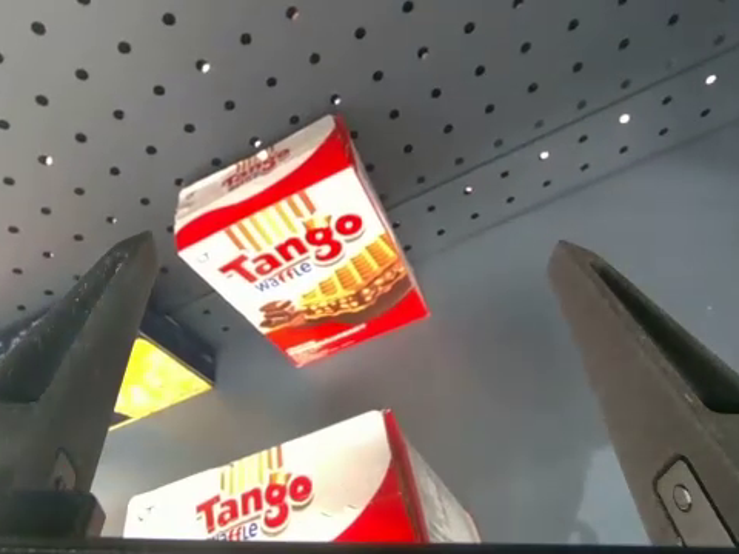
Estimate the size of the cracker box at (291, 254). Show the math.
Actual span ≈ 9.9 cm
Edges: (215, 289), (382, 213)
Apparent span = √((382 − 215)² + (289 − 213)²) = 183 px
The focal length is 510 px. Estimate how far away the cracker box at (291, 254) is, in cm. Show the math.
Depth = focal length × actual span / apparent span = 510 × 9.9 / 183 = 27.6 cm
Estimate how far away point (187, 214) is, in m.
0.265
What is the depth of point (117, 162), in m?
0.275
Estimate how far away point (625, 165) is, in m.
0.328
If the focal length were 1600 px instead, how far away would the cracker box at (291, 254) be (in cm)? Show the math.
Depth = focal length × actual span / apparent span = 1600 × 9.9 / 183 = 86.6 cm
